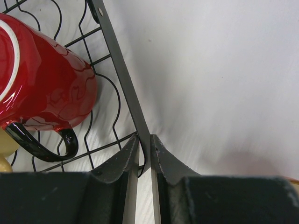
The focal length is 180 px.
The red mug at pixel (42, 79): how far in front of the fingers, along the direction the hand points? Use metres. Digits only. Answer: 0.022
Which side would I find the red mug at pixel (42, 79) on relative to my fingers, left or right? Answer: left
